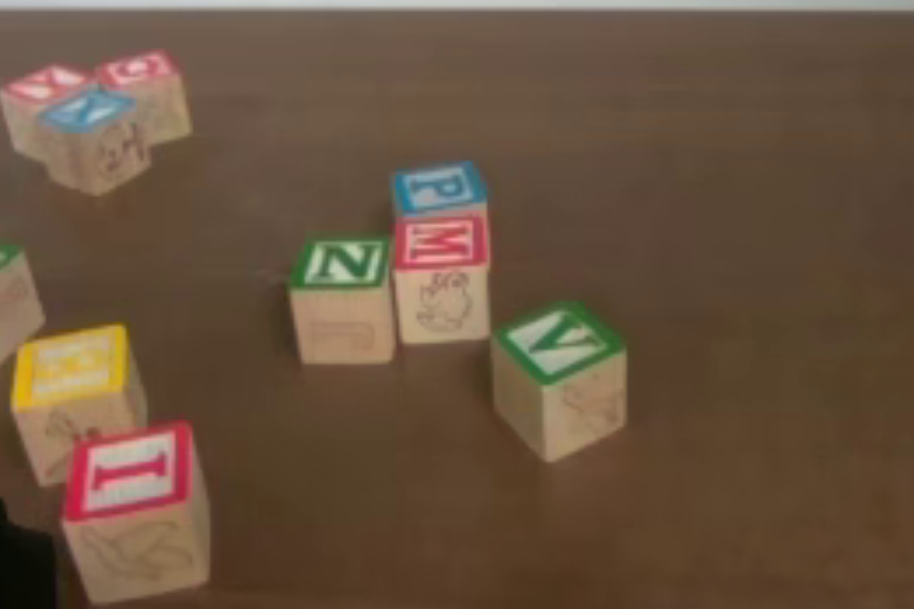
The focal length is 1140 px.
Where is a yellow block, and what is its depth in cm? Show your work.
Pixel: (68, 362)
Edges: (17, 377), (127, 356)
Size in the image = sqrt((127 - 17)**2 + (377 - 356)**2) = 112 px
Physical size ~ 3.1 cm
Depth = focal length * physical size / size in the image = 1140 * 3.1 / 112 = 31.6 cm
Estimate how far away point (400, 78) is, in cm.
56.0
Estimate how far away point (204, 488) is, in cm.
31.0
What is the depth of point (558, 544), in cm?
31.0
